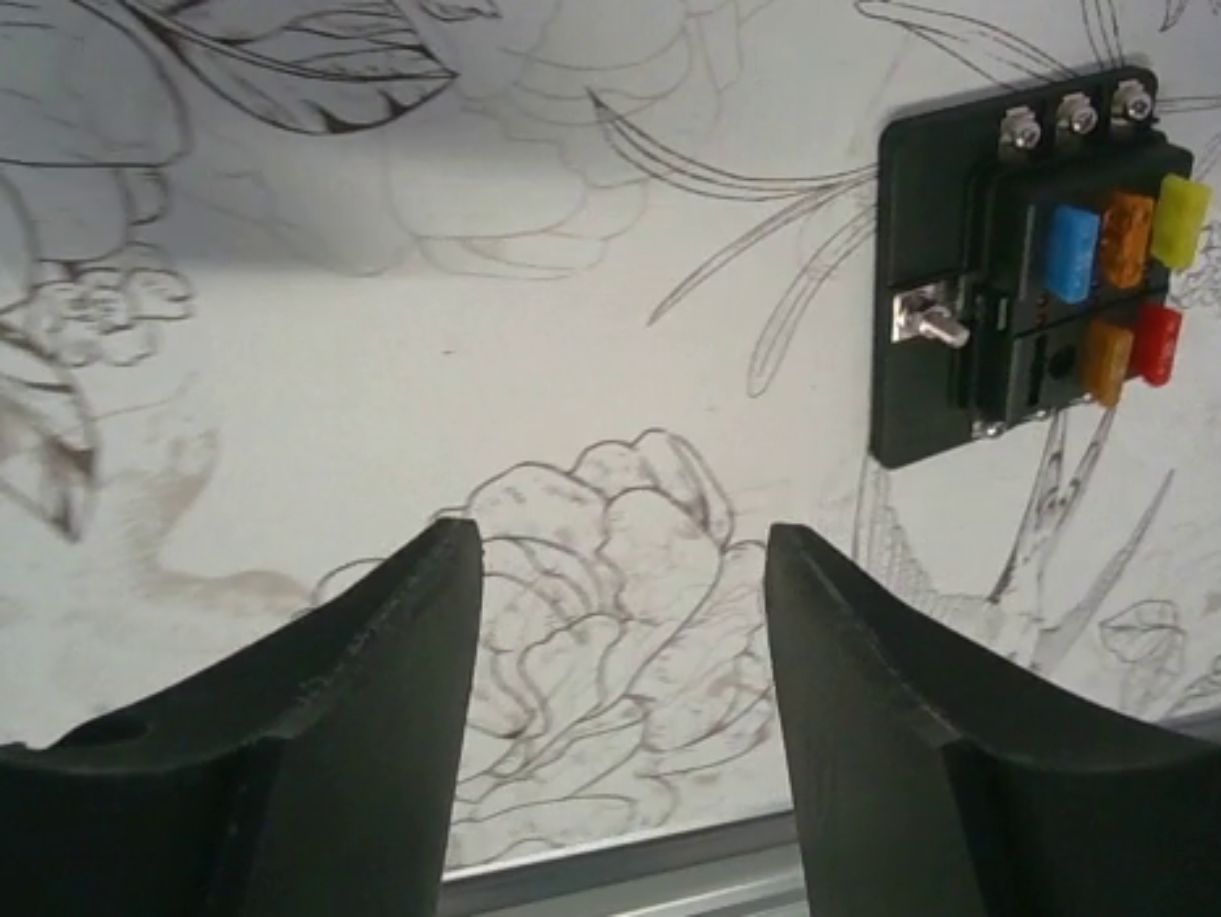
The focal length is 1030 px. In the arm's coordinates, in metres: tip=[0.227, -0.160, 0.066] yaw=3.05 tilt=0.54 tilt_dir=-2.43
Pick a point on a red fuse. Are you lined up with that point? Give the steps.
Red fuse: pixel (1156, 323)
Going straight down, the gripper lands at: (474, 370)
Offset right in the image ≈ 0.152 m
Offset up in the image ≈ -0.005 m, after correcting for the viewing angle (in raw pixels, the point is above the landing spot)
Image right, in the arm's axes = (cos(yaw), sin(yaw)) = (cos(3.05), sin(3.05)) = (-0.996, 0.091)
Image up, in the arm's axes = (-sin(yaw), cos(yaw)) = (-0.091, -0.996)
Move = offset right × image right + offset up × image up = 0.152 × (-0.996, 0.091) + (-0.005) × (-0.091, -0.996) = (-0.151, 0.019) m
New position = tip + move = (0.227, -0.160) + (-0.151, 0.019) = (0.076, -0.141) m
Length of the move = √((-0.151)² + 0.019²) = 0.152 m
Lined up (within 0.02 m)? 0.152 ≥ 0.02, so no
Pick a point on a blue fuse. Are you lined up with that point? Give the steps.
Blue fuse: pixel (1075, 229)
Going straight down, the gripper lands at: (474, 370)
Offset right in the image ≈ 0.118 m
Offset up in the image ≈ 0.022 m
Image right, in the arm's axes = (cos(yaw), sin(yaw)) = (cos(3.05), sin(3.05)) = (-0.996, 0.091)
Image up, in the arm's axes = (-sin(yaw), cos(yaw)) = (-0.091, -0.996)
Move = offset right × image right + offset up × image up = 0.118 × (-0.996, 0.091) + 0.022 × (-0.091, -0.996) = (-0.120, -0.011) m
New position = tip + move = (0.227, -0.160) + (-0.120, -0.011) = (0.107, -0.171) m
Length of the move = √((-0.120)² + (-0.011)²) = 0.121 m
Lined up (within 0.02 m)? 0.121 ≥ 0.02, so no
